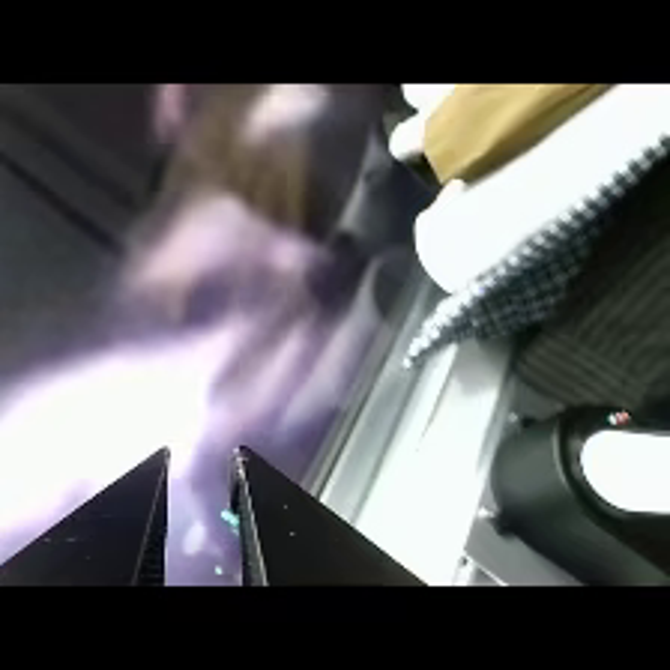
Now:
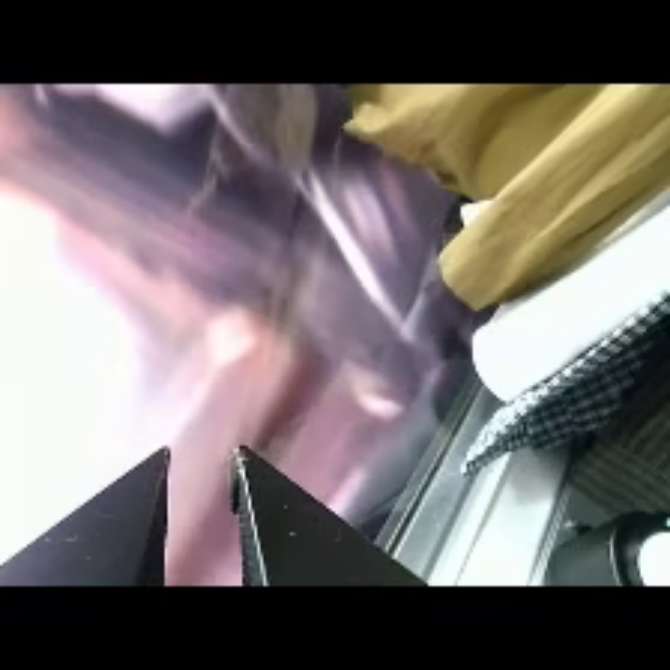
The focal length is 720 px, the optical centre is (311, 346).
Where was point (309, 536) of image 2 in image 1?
on the gripper
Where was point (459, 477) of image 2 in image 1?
[405, 369]
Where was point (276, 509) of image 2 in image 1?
on the gripper
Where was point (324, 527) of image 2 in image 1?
on the gripper
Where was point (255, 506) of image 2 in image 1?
on the gripper
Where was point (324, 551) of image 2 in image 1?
on the gripper
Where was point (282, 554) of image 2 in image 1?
on the gripper
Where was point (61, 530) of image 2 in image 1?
on the gripper
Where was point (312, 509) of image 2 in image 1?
on the gripper
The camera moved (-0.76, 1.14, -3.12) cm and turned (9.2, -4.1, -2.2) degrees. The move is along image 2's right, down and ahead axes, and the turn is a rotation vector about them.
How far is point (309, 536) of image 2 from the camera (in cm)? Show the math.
Match in image 1: it moves with the camera, so can't triangulate
Depth by eye ~ 11.4 cm
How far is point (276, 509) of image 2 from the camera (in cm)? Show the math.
Match in image 1: it moves with the camera, so can't triangulate
Depth by eye ~ 12.5 cm
